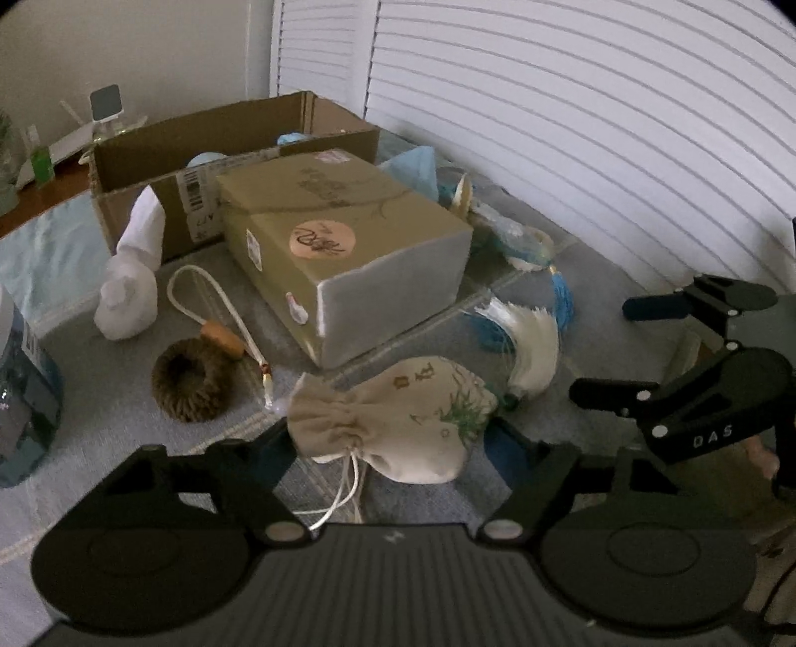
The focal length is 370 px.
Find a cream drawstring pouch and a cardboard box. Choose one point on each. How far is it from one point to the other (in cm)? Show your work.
Cream drawstring pouch: at (413, 421), depth ~ 12.8 cm
Cardboard box: at (349, 255), depth ~ 15.4 cm
Offset in the image plane ~ 6.9 cm
Depth offset = 15.4 - 12.8 = 2.6 cm
Distance = sqrt(offset in the image plane**2 + depth offset**2) = sqrt(6.9**2 + 2.6**2) = 7.4 cm
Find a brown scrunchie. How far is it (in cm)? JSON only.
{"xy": [192, 376], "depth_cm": 16.6}
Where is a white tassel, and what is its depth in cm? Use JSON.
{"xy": [532, 331], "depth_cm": 19.9}
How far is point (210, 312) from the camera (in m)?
0.203
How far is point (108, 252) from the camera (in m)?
0.228
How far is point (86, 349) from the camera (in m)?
0.170
